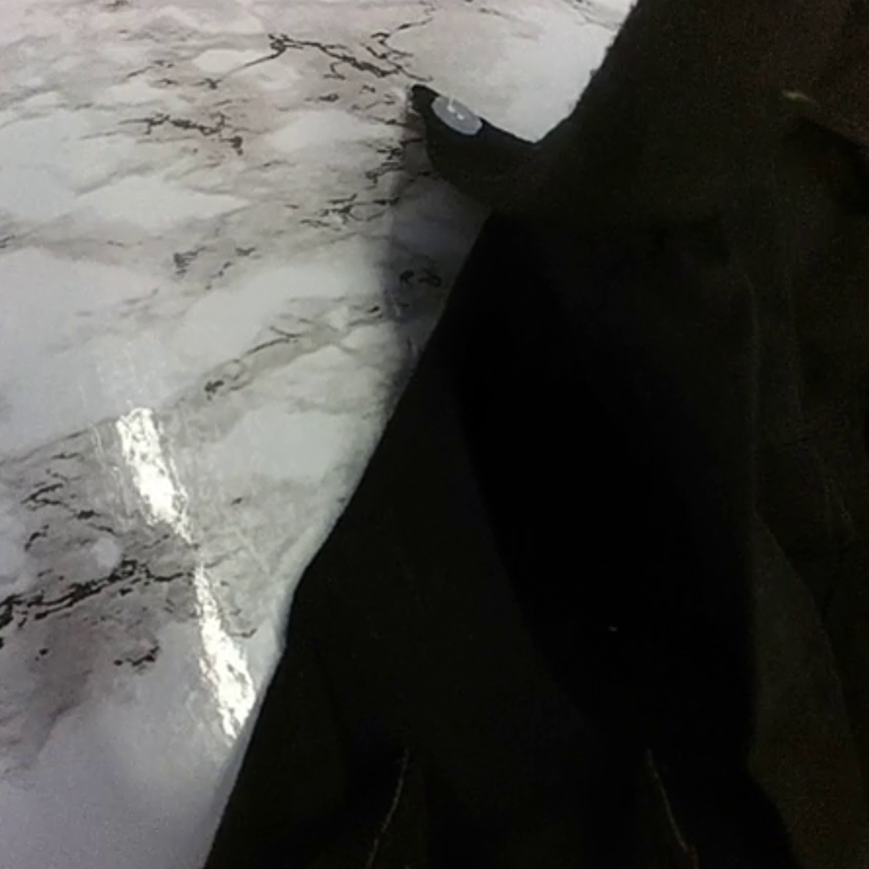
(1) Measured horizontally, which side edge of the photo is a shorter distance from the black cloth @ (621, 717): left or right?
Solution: right
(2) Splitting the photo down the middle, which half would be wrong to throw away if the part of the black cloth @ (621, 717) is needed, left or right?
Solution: right
